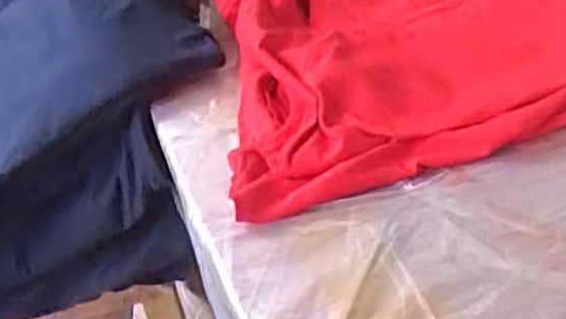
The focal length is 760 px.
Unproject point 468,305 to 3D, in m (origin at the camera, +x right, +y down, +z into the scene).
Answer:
(0.106, 0.084, 0.429)

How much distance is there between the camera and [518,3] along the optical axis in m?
0.702

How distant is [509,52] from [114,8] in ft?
1.293

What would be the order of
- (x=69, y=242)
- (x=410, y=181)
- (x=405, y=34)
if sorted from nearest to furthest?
(x=410, y=181), (x=405, y=34), (x=69, y=242)

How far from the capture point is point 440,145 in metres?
0.554

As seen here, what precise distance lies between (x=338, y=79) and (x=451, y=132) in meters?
0.101

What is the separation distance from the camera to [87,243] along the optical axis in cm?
75.7

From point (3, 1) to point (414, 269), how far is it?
2.025ft

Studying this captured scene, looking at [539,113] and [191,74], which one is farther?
[191,74]

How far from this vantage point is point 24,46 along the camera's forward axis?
31.83 inches

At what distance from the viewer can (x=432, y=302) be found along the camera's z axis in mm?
436

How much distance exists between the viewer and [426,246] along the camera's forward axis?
0.477m

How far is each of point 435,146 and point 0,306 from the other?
475mm

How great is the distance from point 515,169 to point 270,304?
203 millimetres

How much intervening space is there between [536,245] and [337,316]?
5.17 inches

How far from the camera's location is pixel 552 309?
0.416m

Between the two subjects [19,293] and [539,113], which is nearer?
[539,113]

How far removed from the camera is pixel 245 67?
0.672 m

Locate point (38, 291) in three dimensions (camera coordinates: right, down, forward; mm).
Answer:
(-234, 128, 779)

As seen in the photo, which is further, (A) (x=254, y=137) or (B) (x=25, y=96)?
(B) (x=25, y=96)

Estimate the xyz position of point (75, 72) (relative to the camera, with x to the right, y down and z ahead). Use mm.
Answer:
(-196, -84, 751)

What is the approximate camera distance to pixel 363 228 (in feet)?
1.648

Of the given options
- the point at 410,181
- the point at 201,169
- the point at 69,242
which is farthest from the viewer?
the point at 69,242
